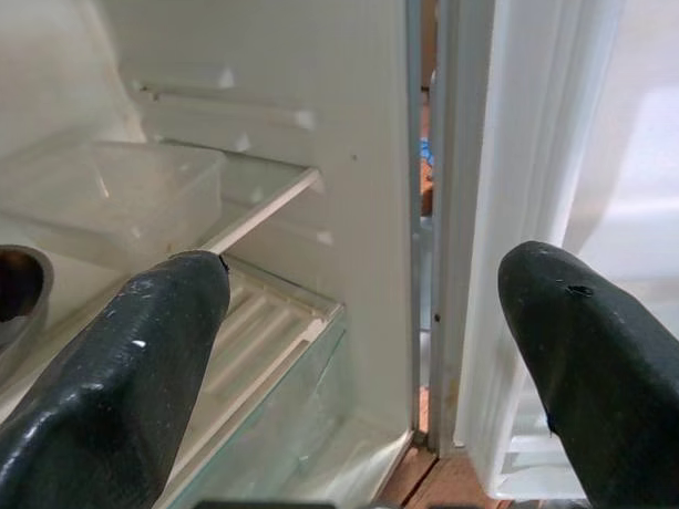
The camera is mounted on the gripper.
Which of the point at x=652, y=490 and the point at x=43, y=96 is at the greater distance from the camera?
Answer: The point at x=43, y=96.
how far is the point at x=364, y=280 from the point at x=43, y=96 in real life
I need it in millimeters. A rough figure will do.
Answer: 372 millimetres.
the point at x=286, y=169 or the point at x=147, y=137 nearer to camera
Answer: The point at x=286, y=169.
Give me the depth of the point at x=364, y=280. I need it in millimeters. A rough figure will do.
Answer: 480 millimetres.
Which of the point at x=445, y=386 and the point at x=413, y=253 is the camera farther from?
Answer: The point at x=445, y=386.
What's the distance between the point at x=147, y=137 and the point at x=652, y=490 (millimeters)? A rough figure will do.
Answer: 555 millimetres.
